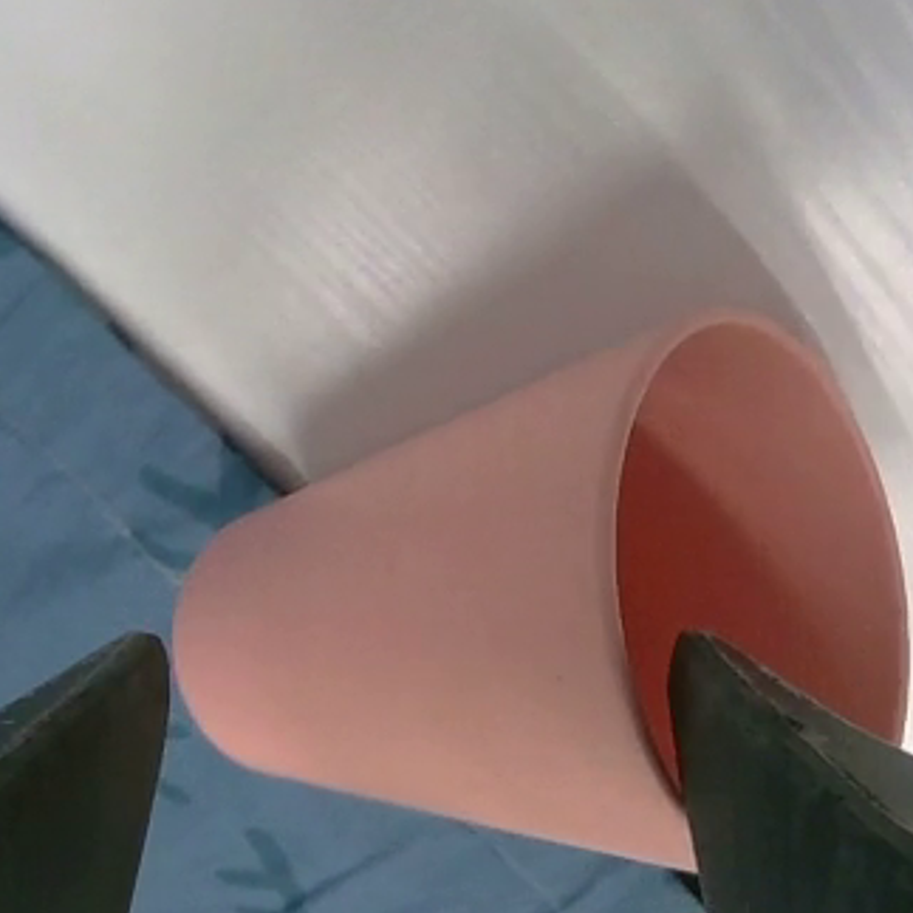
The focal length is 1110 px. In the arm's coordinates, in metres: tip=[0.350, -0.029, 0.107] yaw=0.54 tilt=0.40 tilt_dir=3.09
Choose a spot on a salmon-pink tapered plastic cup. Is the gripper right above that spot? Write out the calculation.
Salmon-pink tapered plastic cup: at (439, 631)
Going straight down, the gripper lands at: (426, 621)
Error right in the picture ≈ 0.002 m
Error up in the picture ≈ 0.000 m
Picture right, in the arm's axes = (cos(yaw), sin(yaw)) = (cos(0.54), sin(0.54)) = (0.858, 0.514)
Picture up, in the arm's axes = (-sin(yaw), cos(yaw)) = (-0.514, 0.858)
Move = error right × picture right + error up × picture up = 0.002 × (0.858, 0.514) + 0.000 × (-0.514, 0.858) = (0.002, 0.001) m
Goal = tip + move = (0.350, -0.029) + (0.002, 0.001) = (0.352, -0.028) m
Distance to move = √(0.002² + 0.001²) = 0.002 m
Lined up (within 0.02 m)? 0.002 < 0.02, so yes
